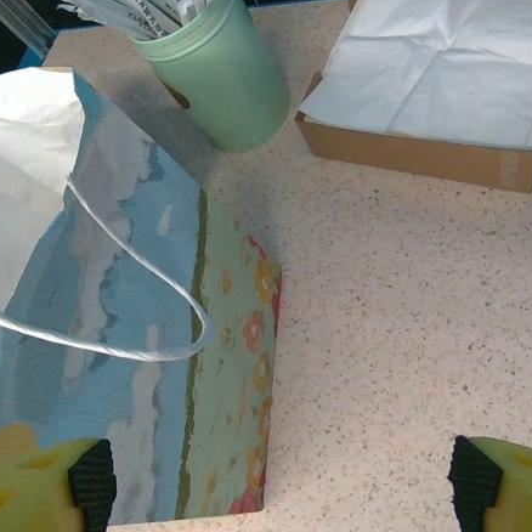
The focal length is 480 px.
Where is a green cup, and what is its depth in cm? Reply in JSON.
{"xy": [214, 63], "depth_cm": 42.0}
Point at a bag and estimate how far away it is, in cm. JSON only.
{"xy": [46, 254], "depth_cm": 19.2}
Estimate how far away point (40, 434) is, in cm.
19.6
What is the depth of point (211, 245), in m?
0.324
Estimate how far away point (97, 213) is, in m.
0.227
